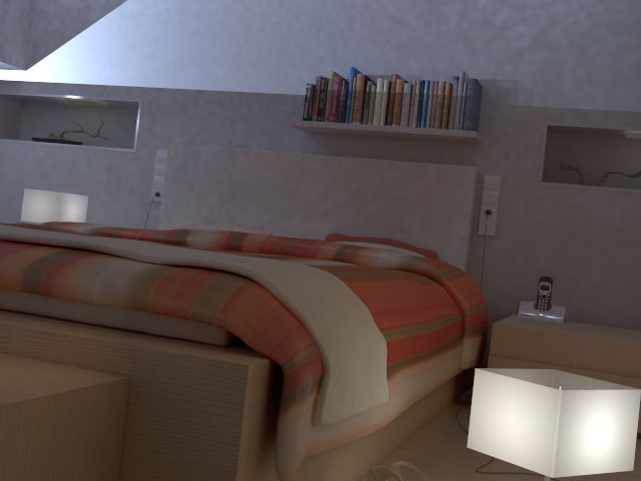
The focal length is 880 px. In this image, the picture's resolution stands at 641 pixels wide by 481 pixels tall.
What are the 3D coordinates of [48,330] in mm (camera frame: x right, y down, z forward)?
(-473, 157, 1519)

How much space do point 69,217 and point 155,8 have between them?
1.30 m

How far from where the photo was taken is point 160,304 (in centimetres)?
155

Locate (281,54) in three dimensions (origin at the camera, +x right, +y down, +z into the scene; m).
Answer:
(-0.21, -0.99, 4.66)

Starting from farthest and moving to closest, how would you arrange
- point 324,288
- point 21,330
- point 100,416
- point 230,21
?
point 230,21
point 324,288
point 21,330
point 100,416

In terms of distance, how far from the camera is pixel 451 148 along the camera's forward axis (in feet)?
14.3

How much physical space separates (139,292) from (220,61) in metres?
3.37

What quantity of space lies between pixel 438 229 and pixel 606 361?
4.06ft

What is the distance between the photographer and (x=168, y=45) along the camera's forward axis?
16.0 feet

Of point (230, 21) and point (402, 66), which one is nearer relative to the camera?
point (402, 66)

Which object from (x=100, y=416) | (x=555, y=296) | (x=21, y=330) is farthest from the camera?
(x=555, y=296)

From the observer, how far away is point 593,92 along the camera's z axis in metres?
4.18

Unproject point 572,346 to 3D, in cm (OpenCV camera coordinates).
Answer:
(91, 38, 327)

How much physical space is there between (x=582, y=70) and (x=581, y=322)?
1.17 meters

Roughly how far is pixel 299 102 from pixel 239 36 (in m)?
0.51

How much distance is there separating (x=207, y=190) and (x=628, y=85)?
212 cm

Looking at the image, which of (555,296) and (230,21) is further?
(230,21)

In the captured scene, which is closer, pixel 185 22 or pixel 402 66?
pixel 402 66

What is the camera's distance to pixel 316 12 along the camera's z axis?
4.61m

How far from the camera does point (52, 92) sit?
5.09 meters

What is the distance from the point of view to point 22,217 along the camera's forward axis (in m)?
4.48

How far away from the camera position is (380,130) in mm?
4247

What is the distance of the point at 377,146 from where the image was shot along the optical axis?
176 inches
